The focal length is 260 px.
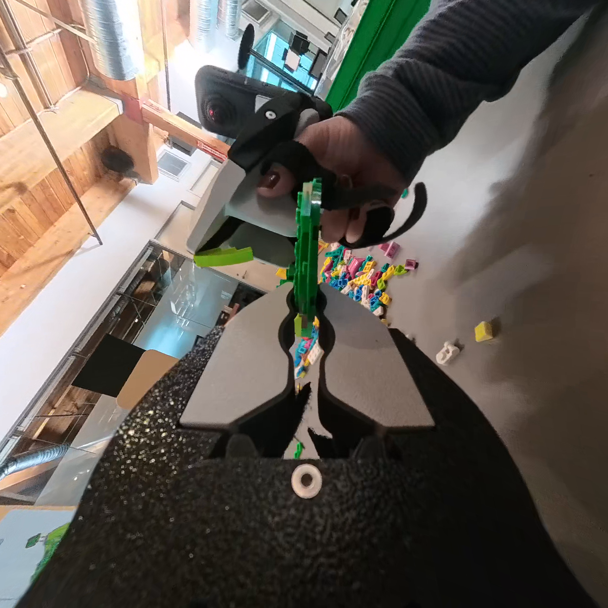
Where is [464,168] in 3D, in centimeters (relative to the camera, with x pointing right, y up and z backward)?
(13.5, 11.4, -21.6)

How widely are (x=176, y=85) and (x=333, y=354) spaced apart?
5837 mm

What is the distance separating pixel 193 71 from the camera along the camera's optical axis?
3977mm

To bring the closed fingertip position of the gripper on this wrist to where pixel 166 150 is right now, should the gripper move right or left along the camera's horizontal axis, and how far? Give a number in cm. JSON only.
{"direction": "left", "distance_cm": 251.7}

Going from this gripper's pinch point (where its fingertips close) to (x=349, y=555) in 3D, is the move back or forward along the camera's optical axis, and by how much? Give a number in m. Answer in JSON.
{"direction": "back", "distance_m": 0.103}

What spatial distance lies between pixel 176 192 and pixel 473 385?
533.6 centimetres

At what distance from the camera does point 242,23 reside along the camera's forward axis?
185.70 inches

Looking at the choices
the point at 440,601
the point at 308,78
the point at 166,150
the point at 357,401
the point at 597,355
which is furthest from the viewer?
the point at 166,150

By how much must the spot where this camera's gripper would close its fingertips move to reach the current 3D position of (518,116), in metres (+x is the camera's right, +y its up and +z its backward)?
(0.153, 0.126, -0.039)

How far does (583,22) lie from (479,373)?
0.238m

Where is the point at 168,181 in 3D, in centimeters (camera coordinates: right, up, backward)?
(-239.2, 216.8, -450.6)

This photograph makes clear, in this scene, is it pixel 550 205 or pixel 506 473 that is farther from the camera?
pixel 550 205

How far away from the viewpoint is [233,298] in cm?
432.1

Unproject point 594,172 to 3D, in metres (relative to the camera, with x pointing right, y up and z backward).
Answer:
(0.137, 0.062, -0.120)

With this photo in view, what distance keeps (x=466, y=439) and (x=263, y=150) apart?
0.166 meters

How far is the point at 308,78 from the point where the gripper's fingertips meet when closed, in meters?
5.284

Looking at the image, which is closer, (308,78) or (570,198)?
(570,198)

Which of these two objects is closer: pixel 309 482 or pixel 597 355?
pixel 309 482

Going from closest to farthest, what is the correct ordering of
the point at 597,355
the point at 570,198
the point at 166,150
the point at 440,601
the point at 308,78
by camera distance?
the point at 440,601
the point at 597,355
the point at 570,198
the point at 308,78
the point at 166,150

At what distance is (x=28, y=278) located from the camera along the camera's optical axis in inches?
125.07

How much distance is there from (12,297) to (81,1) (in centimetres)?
306.7

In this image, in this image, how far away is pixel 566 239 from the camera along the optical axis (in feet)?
0.390

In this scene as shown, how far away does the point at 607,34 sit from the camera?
145 mm

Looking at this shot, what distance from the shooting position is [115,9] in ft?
6.655

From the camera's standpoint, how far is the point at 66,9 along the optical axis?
2.520m

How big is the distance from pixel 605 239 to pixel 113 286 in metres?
4.487

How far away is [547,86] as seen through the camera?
16.9cm
